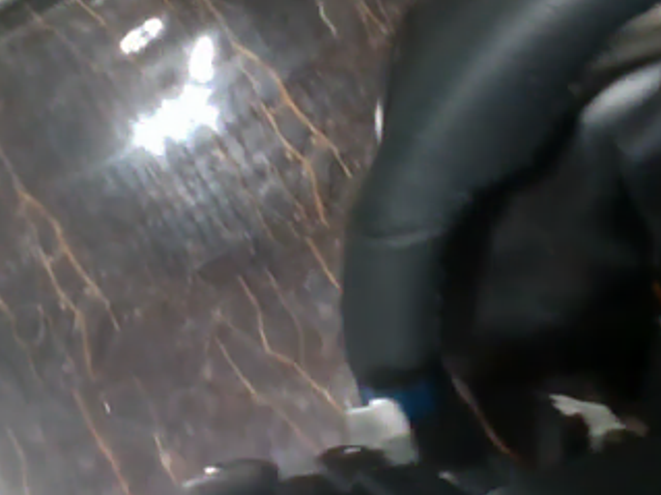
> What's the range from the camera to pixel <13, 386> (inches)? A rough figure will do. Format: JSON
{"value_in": 20}
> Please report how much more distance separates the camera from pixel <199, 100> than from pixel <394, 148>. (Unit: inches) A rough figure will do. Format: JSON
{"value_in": 11}
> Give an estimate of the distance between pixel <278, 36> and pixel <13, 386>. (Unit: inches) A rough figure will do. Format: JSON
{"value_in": 9}
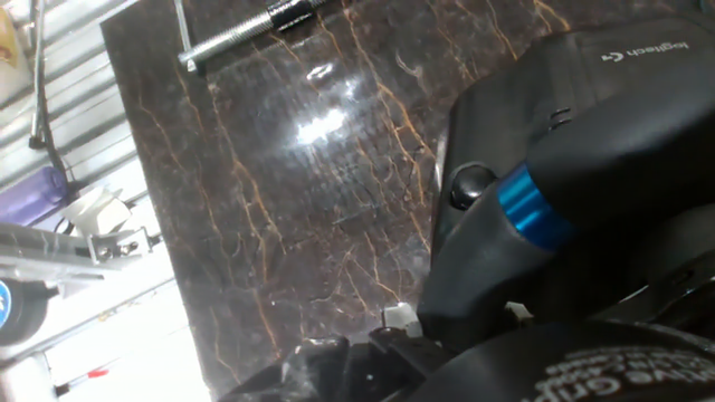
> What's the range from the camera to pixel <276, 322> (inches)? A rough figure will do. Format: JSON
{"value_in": 16}
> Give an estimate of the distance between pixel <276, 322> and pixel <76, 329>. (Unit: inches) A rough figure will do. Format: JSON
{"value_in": 8}
